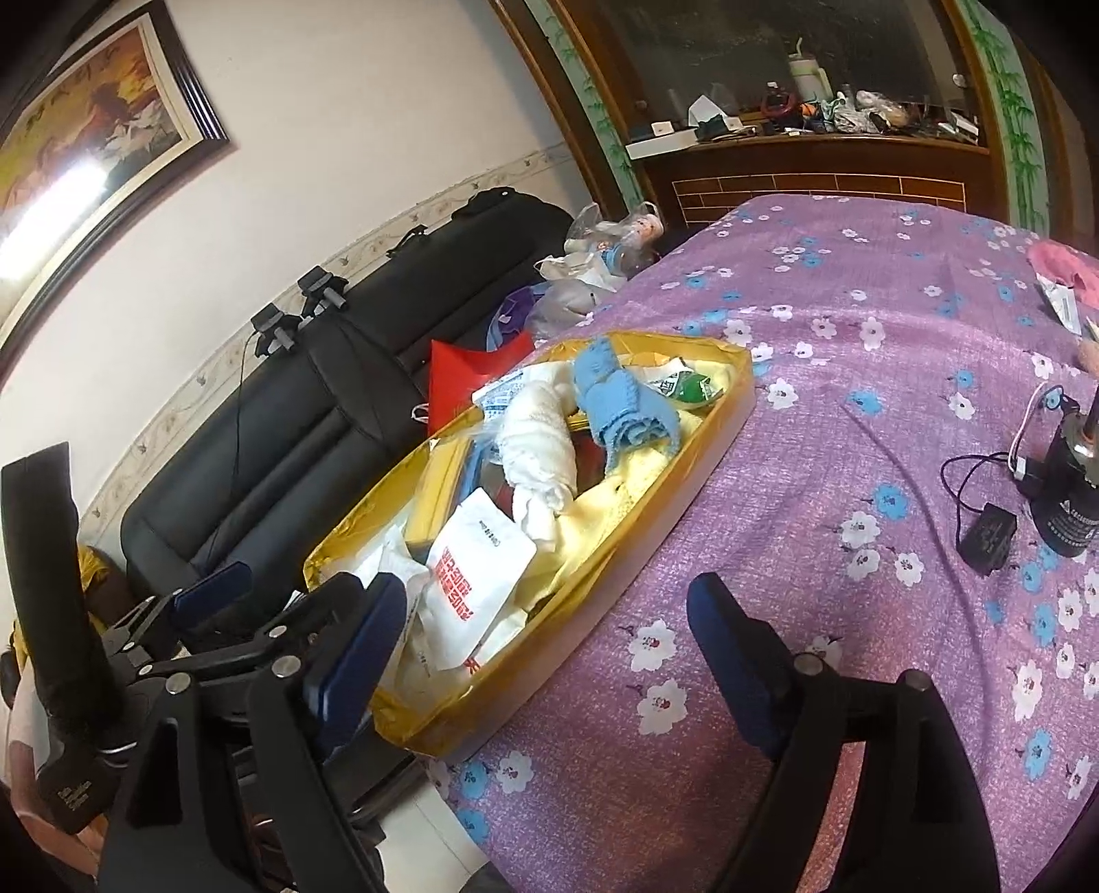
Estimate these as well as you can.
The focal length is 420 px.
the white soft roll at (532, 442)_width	37 millimeters.
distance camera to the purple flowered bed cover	228 millimeters.
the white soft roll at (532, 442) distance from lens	226 millimeters.
